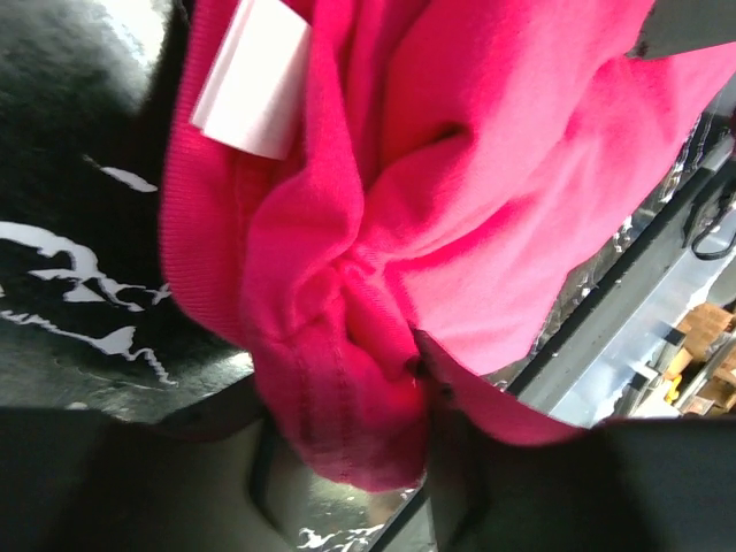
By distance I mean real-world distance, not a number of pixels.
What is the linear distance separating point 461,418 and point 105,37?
87 mm

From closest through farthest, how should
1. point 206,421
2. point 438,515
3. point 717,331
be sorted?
point 206,421
point 438,515
point 717,331

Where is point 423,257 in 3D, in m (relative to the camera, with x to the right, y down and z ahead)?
(0.014, -0.006, 0.120)

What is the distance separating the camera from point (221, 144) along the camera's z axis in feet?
0.282

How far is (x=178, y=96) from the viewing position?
0.279 feet

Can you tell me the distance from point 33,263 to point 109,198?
0.73 inches

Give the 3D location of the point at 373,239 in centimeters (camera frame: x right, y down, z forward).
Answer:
(0.1, -0.9, 9.7)

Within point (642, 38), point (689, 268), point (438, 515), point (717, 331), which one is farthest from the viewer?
point (717, 331)

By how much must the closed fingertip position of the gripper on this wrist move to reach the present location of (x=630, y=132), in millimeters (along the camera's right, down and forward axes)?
(92, -70, 4)

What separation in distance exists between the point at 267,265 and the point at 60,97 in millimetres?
44

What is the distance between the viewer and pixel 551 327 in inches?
12.67

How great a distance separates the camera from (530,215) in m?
0.137

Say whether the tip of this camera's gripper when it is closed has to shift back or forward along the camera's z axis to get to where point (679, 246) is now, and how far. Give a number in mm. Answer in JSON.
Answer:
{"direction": "forward", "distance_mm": 305}

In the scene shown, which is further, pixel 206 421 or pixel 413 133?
pixel 413 133

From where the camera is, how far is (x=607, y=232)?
19.1 centimetres

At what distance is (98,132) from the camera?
0.262ft

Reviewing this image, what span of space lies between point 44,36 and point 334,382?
0.076 metres

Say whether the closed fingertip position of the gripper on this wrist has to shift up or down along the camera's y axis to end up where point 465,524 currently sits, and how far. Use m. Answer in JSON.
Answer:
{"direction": "down", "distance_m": 0.019}

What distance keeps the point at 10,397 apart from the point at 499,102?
0.118m

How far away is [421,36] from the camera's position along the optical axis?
0.280 feet

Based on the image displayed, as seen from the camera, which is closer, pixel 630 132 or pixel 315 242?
pixel 315 242

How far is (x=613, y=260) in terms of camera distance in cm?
34.1

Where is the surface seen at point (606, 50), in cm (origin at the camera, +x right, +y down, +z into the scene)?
(5.9, -5.7, 11.0)

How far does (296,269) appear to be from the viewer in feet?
0.281

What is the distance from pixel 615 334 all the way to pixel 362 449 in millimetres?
459

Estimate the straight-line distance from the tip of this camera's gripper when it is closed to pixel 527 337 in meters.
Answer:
0.087

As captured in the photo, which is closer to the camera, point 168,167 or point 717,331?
point 168,167
